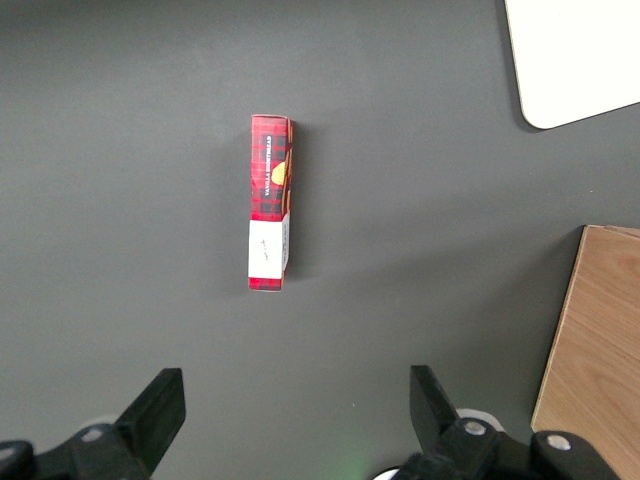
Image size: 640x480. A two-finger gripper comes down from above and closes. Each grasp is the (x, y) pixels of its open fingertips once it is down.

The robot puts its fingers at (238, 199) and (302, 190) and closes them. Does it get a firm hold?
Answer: Yes

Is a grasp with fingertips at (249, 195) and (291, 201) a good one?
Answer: Yes

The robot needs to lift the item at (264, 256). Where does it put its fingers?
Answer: [[247, 202], [293, 205]]

